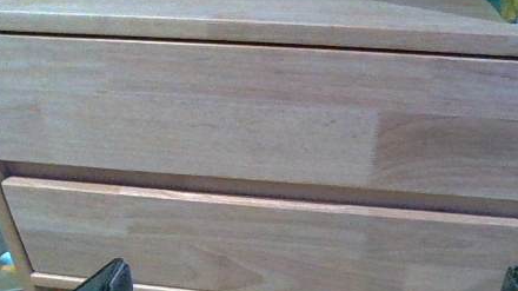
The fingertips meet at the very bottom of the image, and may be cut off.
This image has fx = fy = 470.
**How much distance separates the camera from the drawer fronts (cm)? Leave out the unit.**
41.7

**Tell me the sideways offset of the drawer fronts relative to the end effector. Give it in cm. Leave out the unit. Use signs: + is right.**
-0.7

